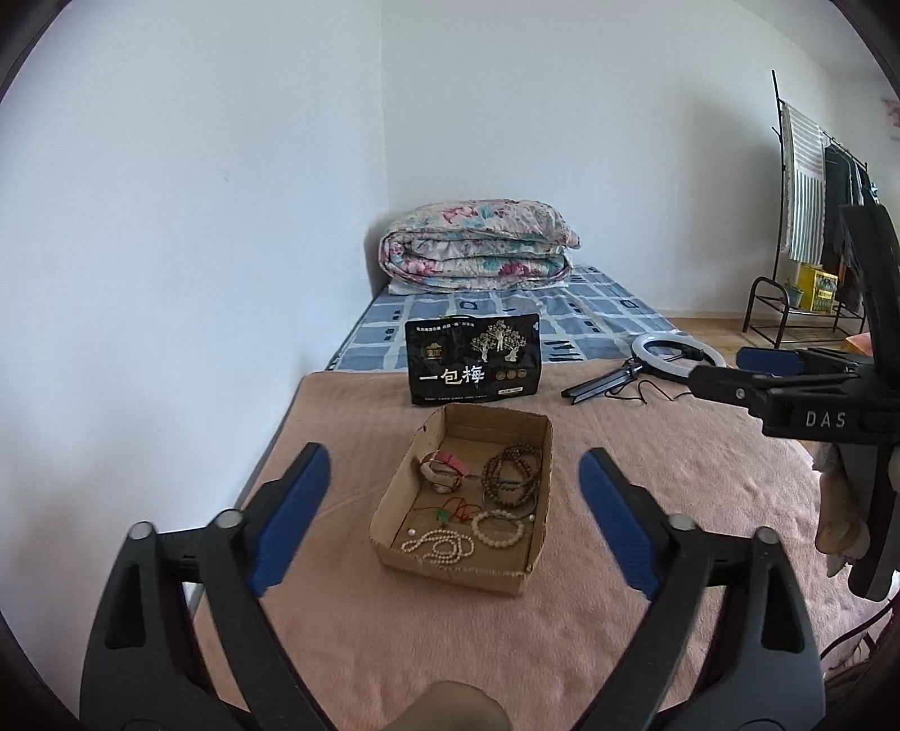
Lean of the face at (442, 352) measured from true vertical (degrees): 16°
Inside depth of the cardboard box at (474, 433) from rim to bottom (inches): 2.2 inches
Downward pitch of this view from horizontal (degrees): 28°
